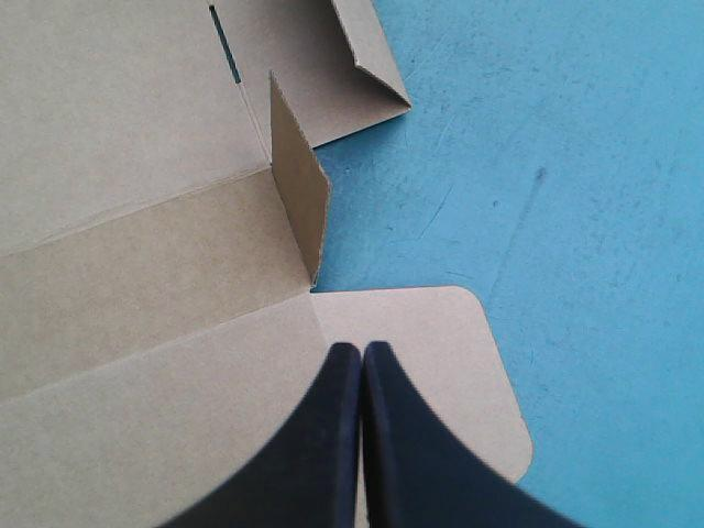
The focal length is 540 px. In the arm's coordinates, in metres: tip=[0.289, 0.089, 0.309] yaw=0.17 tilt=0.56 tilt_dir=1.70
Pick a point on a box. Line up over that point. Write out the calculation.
Box: at (122, 275)
Spot straight below the gripper: (340, 356)
Offset right in the picture ~ -0.143 m
Offset up in the picture ~ 0.049 m
Picture right, in the arm's axes = (cos(yaw), sin(yaw)) = (cos(0.17), sin(0.17)) = (0.986, 0.169)
Picture up, in the arm's axes = (-sin(yaw), cos(yaw)) = (-0.169, 0.986)
Move = offset right * picture right + offset up * picture up = -0.143 * (0.986, 0.169) + 0.049 * (-0.169, 0.986) = (-0.149, 0.024) m
Target = tip + move = (0.289, 0.089) + (-0.149, 0.024) = (0.140, 0.113) m
Distance to move = sqrt((-0.149)**2 + 0.024**2) = 0.151 m
Lined up already (within 0.02 m)? 0.151 >= 0.02, so no
